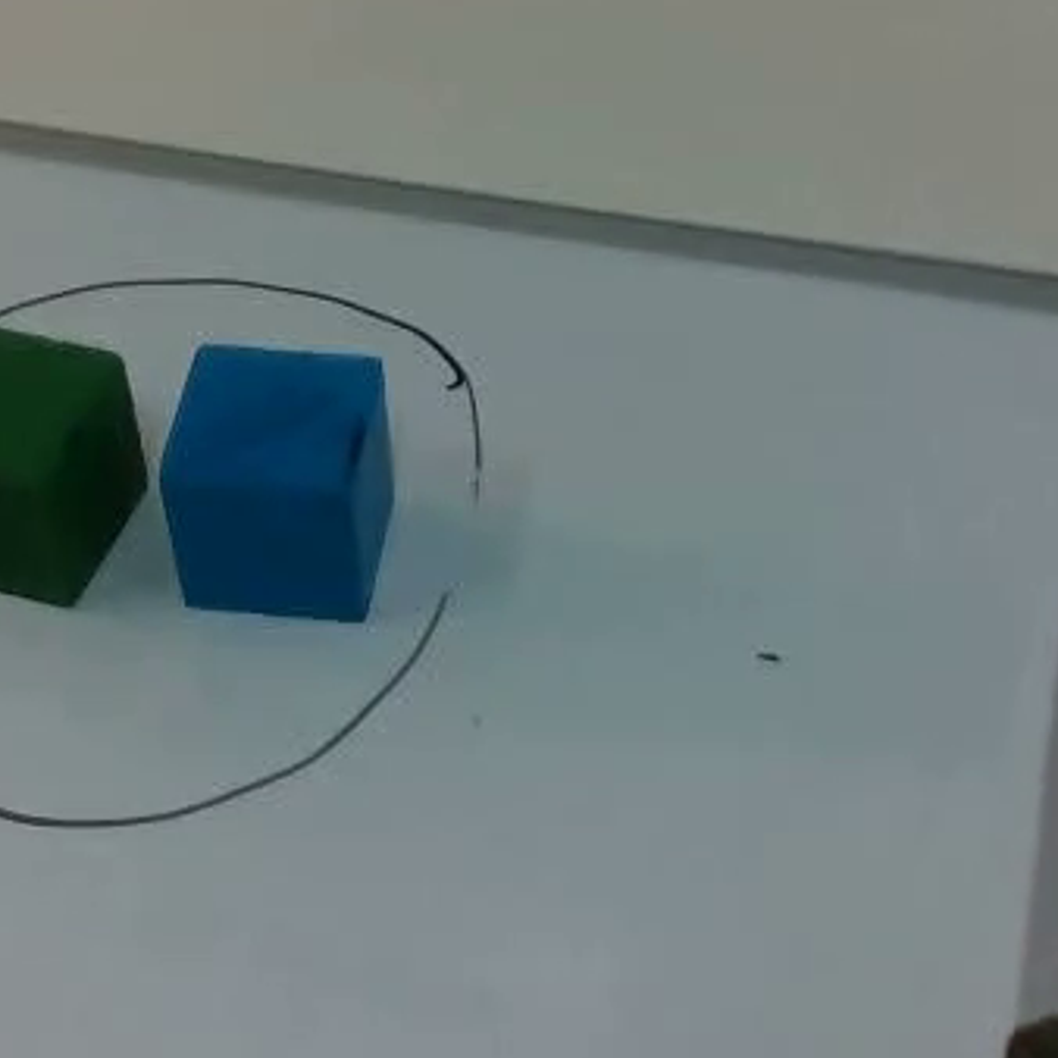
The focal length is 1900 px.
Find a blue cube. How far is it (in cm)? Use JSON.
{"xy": [277, 458], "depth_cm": 46.1}
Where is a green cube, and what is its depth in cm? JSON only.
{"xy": [7, 442], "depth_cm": 47.1}
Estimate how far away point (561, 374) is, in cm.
55.4
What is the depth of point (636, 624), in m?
0.489
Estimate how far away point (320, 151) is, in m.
0.638
